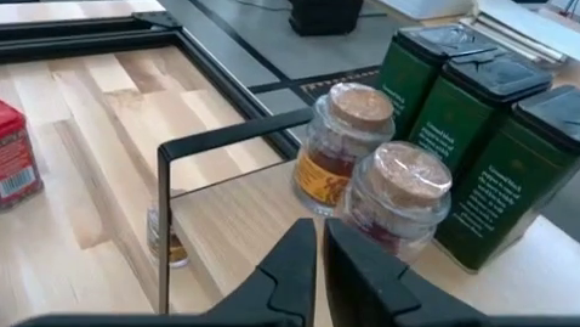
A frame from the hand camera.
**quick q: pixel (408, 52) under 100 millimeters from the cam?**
nope

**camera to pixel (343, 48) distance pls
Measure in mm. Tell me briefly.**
Somewhere near 2759 millimeters.

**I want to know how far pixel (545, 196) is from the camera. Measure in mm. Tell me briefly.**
Depth: 164 millimeters.

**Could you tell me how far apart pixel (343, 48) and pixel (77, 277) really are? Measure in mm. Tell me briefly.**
Just about 2668 millimeters.

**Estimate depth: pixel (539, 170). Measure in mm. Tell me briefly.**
Depth: 158 millimeters.

